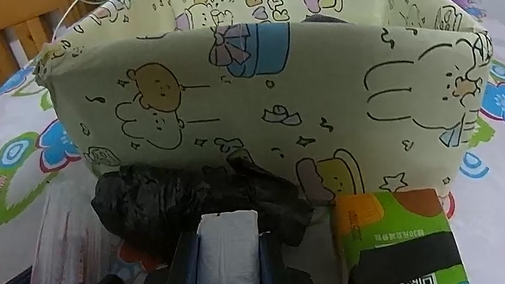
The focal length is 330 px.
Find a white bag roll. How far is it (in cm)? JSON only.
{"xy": [230, 275], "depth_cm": 10.3}
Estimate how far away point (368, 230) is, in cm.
12.7
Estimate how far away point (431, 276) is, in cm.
10.7
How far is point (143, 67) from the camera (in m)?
0.118
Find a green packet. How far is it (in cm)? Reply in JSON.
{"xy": [402, 264], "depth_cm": 11.4}
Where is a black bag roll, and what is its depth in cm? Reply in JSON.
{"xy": [197, 200], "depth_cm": 12.7}
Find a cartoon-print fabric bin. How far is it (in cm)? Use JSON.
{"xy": [268, 91], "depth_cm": 12.1}
